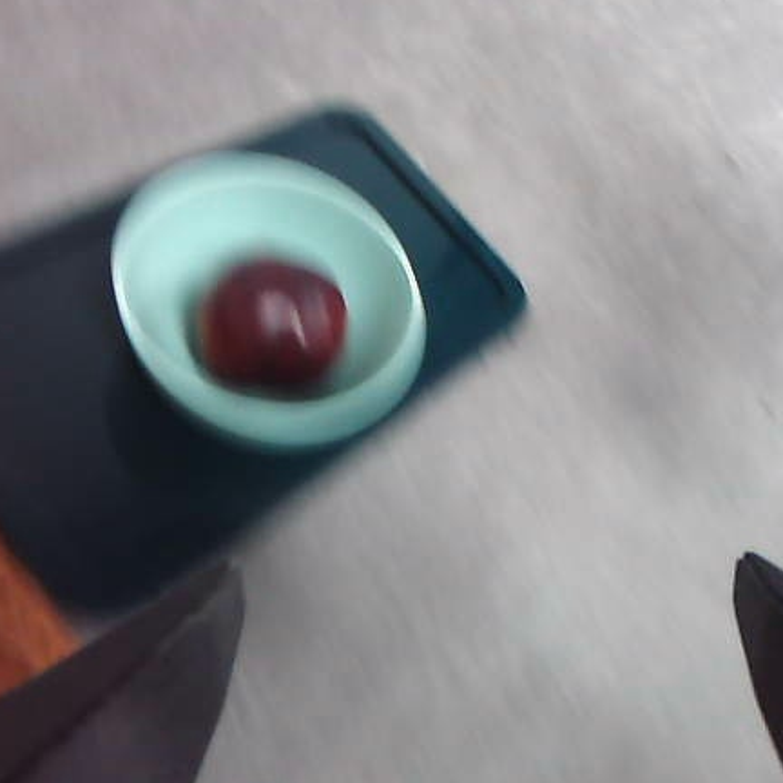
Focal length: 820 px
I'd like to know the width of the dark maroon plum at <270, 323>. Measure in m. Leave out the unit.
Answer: 0.06
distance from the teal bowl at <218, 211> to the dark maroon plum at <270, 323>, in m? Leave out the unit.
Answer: 0.06
